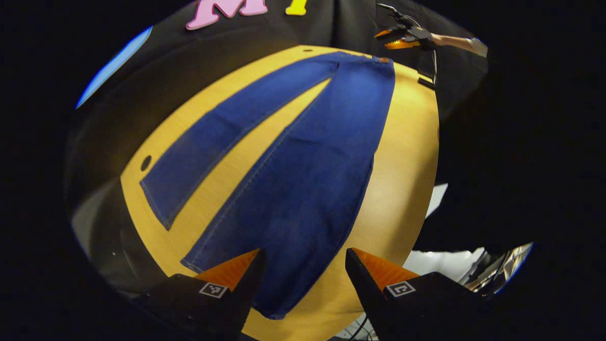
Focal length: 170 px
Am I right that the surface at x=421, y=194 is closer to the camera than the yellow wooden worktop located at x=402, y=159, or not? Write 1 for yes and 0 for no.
1
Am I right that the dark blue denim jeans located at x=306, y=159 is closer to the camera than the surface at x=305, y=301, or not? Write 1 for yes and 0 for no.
0
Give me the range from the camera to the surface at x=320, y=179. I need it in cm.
roughly 25.7 centimeters
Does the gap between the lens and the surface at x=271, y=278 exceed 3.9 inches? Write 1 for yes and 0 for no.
1
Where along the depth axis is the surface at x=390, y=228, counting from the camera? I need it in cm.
roughly 21.0 centimeters
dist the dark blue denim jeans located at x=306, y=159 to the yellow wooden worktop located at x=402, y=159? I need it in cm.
roughly 18.5 centimeters
